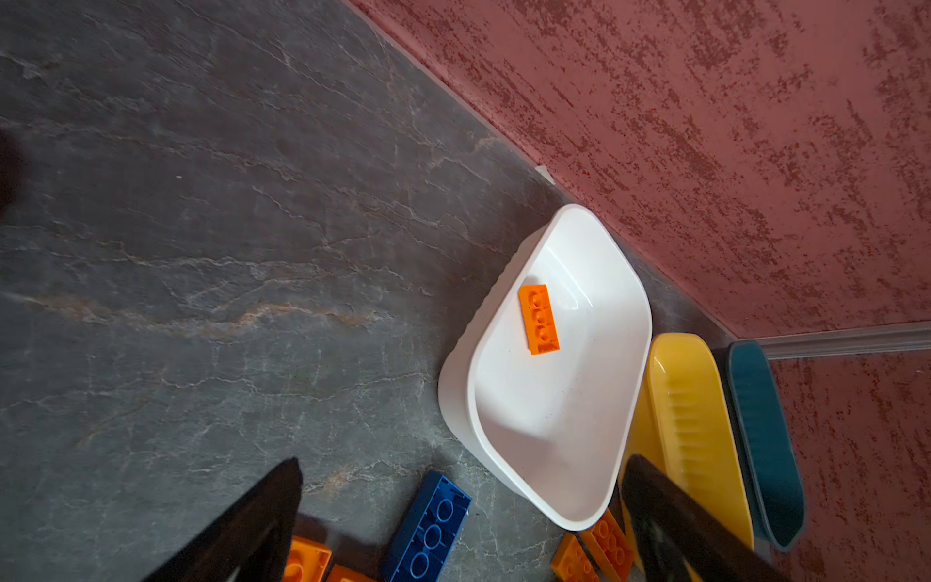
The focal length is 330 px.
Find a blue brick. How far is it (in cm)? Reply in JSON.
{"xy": [428, 532], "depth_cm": 22.5}
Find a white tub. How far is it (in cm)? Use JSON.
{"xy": [538, 413], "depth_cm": 31.5}
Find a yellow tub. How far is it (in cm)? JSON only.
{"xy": [680, 425], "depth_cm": 43.5}
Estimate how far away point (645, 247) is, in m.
0.53
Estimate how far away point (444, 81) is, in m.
0.38
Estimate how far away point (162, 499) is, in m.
0.17
